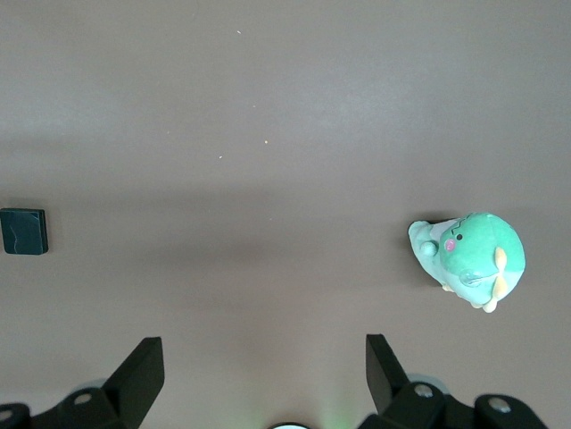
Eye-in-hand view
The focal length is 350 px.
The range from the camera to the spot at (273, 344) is 66 cm.
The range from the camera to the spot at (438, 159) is 58 cm.
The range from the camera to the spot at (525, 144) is 57 cm.
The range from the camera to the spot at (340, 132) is 57 cm.
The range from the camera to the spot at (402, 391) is 11 cm.
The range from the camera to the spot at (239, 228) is 62 cm.
